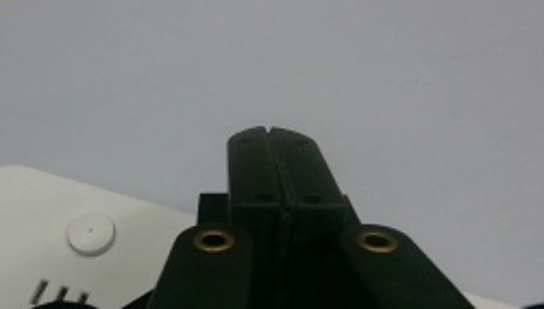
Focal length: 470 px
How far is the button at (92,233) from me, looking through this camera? Its depth is about 142 millimetres.
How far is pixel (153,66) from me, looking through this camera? Its depth is about 241 millimetres.
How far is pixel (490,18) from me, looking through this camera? Its depth is about 310 millimetres.
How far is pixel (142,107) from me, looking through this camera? Its depth is about 223 millimetres.
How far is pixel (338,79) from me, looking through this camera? Its depth is about 255 millimetres.
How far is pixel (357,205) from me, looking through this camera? Its depth is about 209 millimetres.
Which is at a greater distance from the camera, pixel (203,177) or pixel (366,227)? Pixel (203,177) lies farther out.
